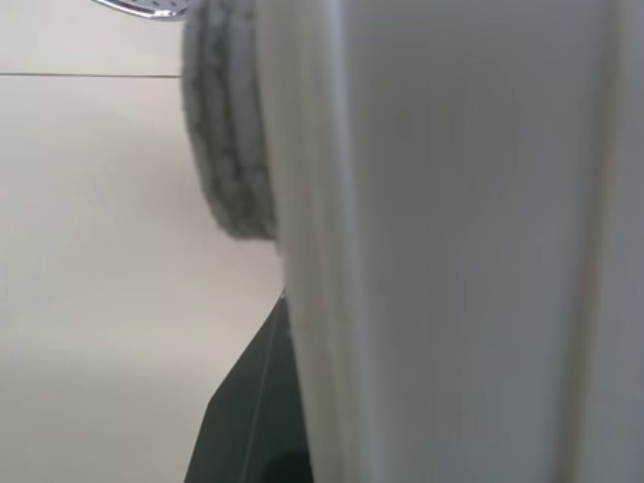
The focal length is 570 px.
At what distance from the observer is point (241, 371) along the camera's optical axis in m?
0.070

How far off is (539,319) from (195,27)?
45mm

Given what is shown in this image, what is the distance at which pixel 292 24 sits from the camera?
0.166 ft

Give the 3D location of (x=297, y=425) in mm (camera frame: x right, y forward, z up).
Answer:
(-3, 62, -20)

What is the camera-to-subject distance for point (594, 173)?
5.0 cm

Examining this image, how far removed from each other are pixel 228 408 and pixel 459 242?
0.109 ft

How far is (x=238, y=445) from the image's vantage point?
6.1cm

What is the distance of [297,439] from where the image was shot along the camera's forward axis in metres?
0.061

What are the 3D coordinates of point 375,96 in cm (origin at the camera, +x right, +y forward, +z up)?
(0.5, 5.1, 1.3)

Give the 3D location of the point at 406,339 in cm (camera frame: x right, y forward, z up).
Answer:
(0.8, 5.6, -1.0)

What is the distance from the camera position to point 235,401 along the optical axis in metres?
0.066

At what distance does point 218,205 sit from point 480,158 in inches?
1.09

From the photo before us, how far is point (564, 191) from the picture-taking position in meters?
0.051

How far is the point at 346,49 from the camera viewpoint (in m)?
0.050

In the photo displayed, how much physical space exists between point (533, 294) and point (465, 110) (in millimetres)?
19

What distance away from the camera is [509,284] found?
0.175ft

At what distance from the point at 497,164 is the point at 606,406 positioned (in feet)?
0.089
